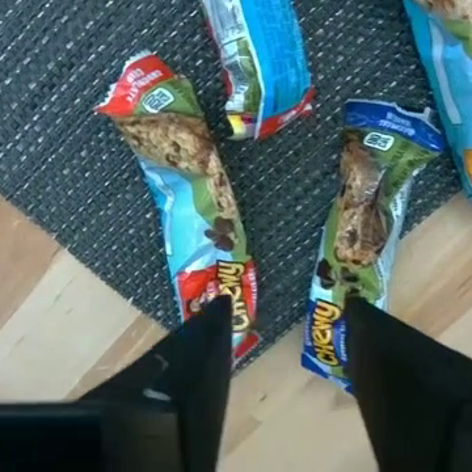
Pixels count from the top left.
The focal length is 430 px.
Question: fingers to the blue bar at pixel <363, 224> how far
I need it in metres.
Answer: 0.073

